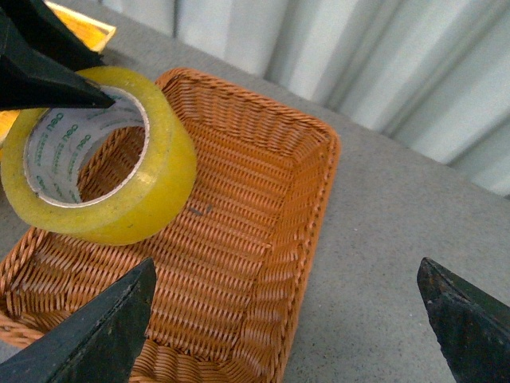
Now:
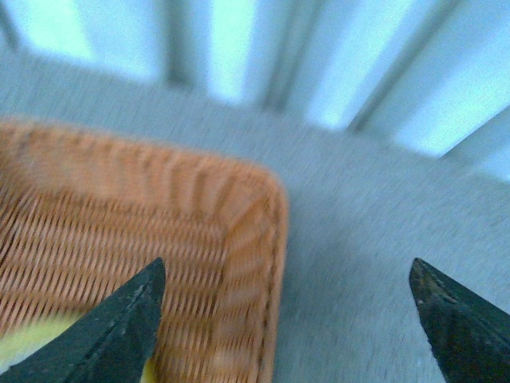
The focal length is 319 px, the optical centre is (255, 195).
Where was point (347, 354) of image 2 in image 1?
[360, 254]
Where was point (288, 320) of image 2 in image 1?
[325, 225]
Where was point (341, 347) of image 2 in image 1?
[357, 250]
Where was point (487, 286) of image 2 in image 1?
[462, 246]
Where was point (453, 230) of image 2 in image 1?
[444, 208]
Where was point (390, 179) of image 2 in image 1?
[405, 167]
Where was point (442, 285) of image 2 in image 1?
on the gripper
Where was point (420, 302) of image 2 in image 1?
on the gripper
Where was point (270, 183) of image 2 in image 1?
[332, 133]
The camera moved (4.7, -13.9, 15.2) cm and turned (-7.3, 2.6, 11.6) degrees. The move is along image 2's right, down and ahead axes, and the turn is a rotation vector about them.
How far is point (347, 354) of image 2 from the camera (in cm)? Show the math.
Match in image 1: (360, 254)
Lens distortion: small
Without the rotation = (360, 254) rotated by (7.3, -2.6, -11.6) degrees = (349, 192)
Disparity in y = 192 - 354 = -162 px
Pixels from centre = 192 - 195 = -3 px
Depth = (focal length * move down - pixels from centre * move ahead) / disparity = (319 * (-13.9) - (-3) * 15.2) / (-162) = (-4434.1 - (-45.6)) / (-162) = -4388.5 / (-162) = 27.1 cm
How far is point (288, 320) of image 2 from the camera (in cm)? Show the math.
Match in image 1: (325, 225)
Lens distortion: small
Without the rotation = (325, 225) rotated by (7.3, -2.6, -11.6) degrees = (310, 171)
Disparity in y = 171 - 320 = -149 px
Pixels from centre = 171 - 195 = -24 px
Depth = (focal length * move down - pixels from centre * move ahead) / disparity = (319 * (-13.9) - (-24) * 15.2) / (-149) = (-4434.1 - (-364.8)) / (-149) = -4069.3 / (-149) = 27.3 cm
